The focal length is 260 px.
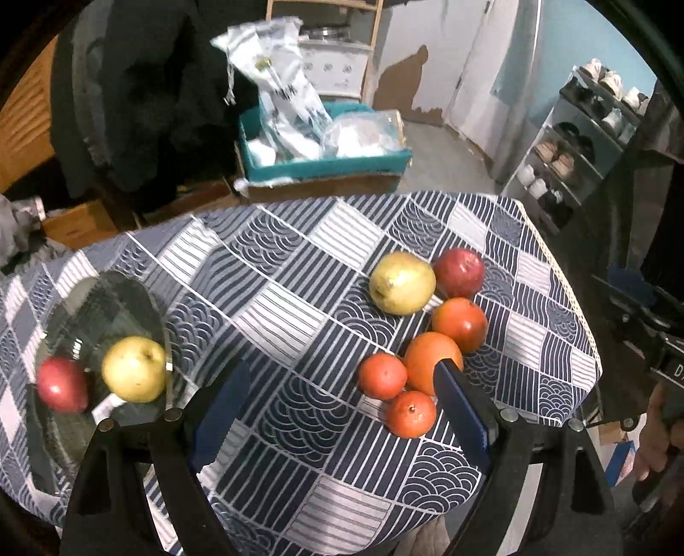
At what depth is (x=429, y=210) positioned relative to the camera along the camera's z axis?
1.231ft

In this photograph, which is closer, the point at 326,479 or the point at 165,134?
the point at 326,479

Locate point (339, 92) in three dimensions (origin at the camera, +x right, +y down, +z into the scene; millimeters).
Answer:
(-7, -527, 612)

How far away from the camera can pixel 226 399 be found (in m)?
0.084

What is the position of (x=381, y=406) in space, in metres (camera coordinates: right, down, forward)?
(0.039, 0.127, 0.237)

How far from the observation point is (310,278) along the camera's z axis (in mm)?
301

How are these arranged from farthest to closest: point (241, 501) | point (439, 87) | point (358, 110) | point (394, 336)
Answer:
point (439, 87) > point (358, 110) > point (394, 336) > point (241, 501)

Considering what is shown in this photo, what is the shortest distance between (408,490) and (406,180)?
1132 mm

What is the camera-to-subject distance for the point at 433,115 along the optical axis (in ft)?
5.053

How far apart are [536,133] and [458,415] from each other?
5.176 feet

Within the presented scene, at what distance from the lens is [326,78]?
563 mm

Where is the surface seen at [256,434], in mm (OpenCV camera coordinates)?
(-73, 133, 186)

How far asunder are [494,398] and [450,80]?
1892 mm

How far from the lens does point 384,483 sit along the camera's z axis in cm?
18.3

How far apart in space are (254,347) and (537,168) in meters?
1.282

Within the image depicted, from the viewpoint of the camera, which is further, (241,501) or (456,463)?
(456,463)

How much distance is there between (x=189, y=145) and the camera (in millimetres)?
478

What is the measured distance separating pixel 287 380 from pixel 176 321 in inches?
5.15

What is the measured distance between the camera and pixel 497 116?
4.009 feet

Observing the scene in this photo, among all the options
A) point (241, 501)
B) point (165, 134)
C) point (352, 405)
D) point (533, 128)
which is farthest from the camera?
point (533, 128)

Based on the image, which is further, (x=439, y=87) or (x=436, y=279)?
(x=439, y=87)

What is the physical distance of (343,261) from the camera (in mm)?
323

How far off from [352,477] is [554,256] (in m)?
1.175
